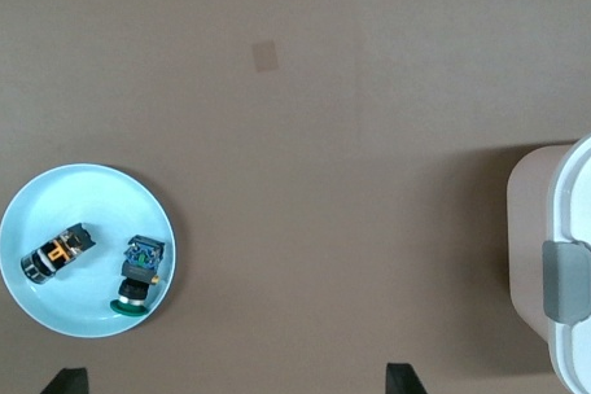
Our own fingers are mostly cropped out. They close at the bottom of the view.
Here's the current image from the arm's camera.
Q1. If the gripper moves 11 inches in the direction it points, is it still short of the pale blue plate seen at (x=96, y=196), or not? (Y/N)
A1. Y

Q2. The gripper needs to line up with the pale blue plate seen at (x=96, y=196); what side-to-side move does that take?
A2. I'd say 7 inches left.

